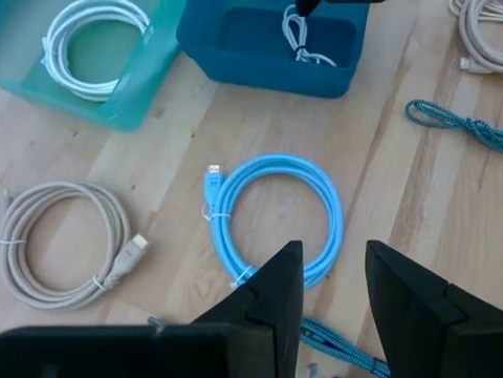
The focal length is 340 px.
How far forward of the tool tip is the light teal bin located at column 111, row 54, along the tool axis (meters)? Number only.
0.348
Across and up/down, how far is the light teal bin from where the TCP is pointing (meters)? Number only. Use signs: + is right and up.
(-0.244, 0.074)
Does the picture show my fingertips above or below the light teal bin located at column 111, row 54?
below
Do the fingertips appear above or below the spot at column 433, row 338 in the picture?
above
